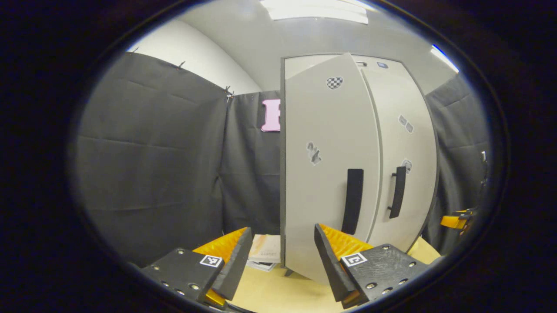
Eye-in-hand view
Operator: camera to the spot at pixel x=265, y=94 distance pls
(Unit: cm) Reply in plain English.
Robot: Close to 124.5 cm.
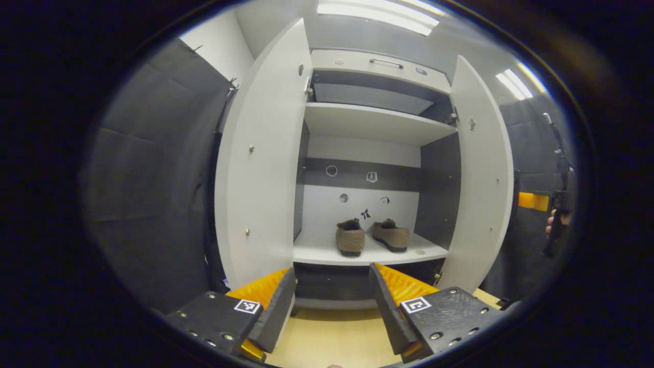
Operator: camera to the spot at pixel x=219, y=98 distance pls
(Unit: cm) Reply in plain English.
Robot: Close to 93.0 cm.
